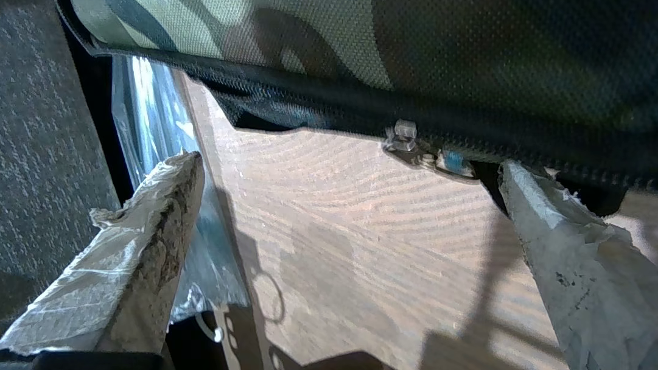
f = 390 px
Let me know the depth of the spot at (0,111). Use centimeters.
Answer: 44.9 cm.
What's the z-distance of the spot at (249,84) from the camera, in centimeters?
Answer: 13.5 cm.
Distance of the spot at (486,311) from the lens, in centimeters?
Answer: 30.1 cm.
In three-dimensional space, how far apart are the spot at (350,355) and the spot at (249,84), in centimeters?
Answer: 40.1 cm.
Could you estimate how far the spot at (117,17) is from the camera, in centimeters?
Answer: 17.5 cm.
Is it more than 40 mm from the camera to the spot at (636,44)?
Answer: Yes.
